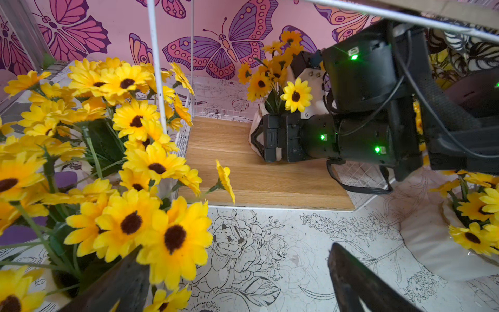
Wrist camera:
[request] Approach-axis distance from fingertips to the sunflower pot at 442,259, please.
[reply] 0.087 metres.
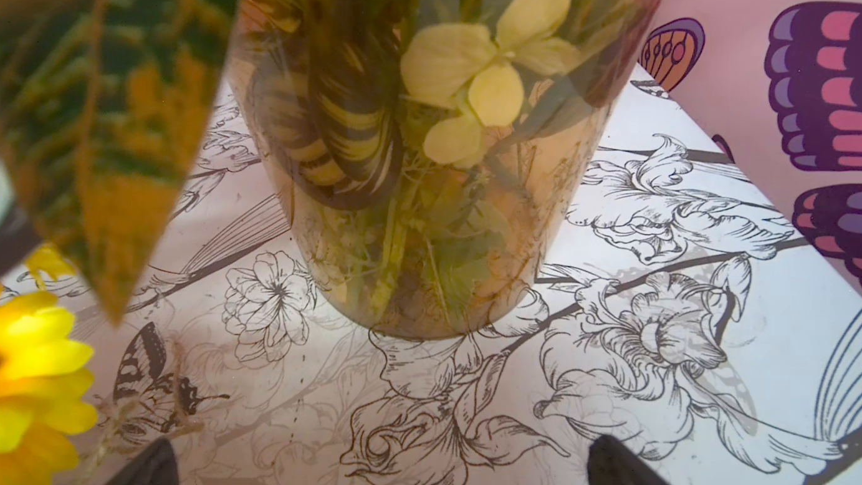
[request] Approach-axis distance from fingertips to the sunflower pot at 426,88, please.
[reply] 0.043 metres.
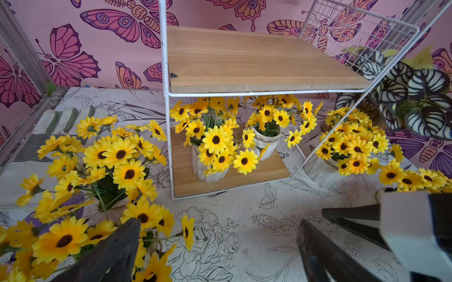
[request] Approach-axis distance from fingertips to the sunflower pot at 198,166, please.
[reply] 0.209 metres.
